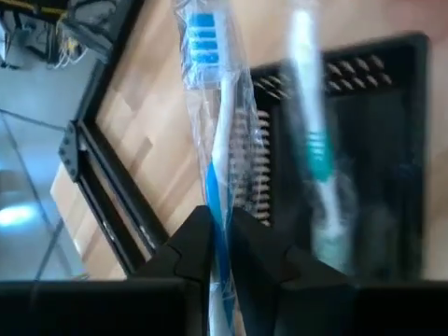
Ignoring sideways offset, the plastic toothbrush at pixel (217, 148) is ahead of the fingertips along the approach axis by 1.0 centimeters.
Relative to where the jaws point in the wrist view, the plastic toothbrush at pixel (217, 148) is 2.5 centimeters up.
